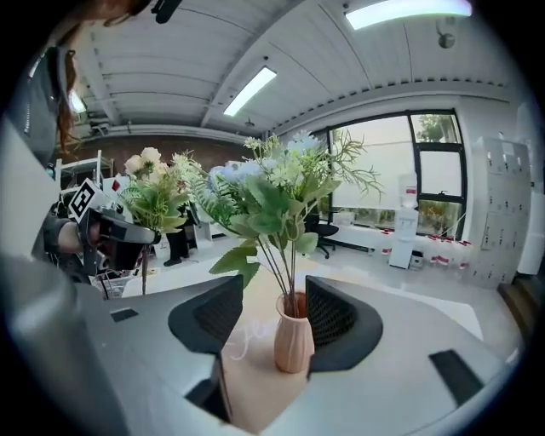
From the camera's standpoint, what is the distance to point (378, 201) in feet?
6.63

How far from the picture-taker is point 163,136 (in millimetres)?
2133

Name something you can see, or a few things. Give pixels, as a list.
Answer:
- vase (295,344)

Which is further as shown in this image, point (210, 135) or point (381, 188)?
point (210, 135)

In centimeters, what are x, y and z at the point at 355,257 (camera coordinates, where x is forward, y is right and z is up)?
(185.2, 137.2, -68.9)

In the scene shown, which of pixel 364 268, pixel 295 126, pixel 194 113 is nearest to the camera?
pixel 364 268

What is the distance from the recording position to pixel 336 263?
1.78 meters

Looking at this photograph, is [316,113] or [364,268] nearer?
[364,268]

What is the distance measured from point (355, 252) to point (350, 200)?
1.08m

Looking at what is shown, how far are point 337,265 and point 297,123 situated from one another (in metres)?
3.10

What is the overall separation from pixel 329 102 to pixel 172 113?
3242 mm

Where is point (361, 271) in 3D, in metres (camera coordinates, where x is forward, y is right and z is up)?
(1.516, 1.254, -0.780)

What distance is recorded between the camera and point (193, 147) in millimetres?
2599

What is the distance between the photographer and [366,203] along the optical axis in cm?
220.4

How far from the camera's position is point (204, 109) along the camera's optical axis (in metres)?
2.01

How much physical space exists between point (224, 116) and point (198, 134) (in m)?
0.72

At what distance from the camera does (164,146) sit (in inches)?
86.21

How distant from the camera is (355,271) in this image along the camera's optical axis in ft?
5.05
